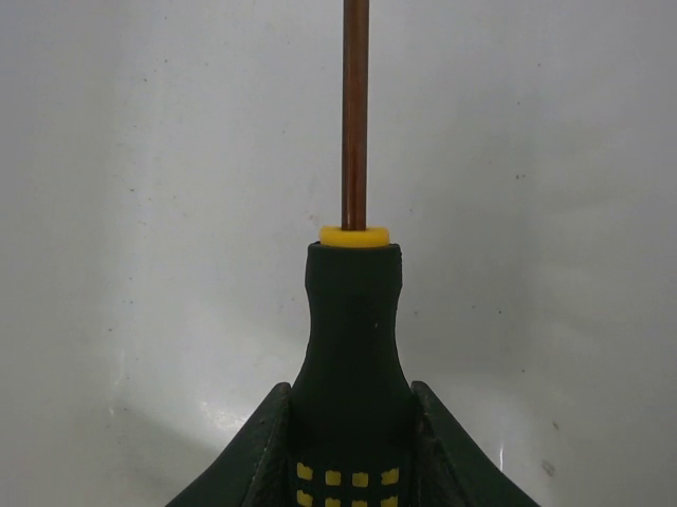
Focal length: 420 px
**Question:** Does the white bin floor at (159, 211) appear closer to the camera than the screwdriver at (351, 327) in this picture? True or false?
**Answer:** false

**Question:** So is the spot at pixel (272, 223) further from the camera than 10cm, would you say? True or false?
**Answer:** true

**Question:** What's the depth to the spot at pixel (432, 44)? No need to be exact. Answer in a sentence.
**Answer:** The spot at pixel (432, 44) lies at roughly 13cm from the camera.

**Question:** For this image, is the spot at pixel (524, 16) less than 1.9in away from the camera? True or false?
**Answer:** false

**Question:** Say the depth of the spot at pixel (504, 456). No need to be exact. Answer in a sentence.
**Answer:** The distance from the camera to the spot at pixel (504, 456) is 13cm.

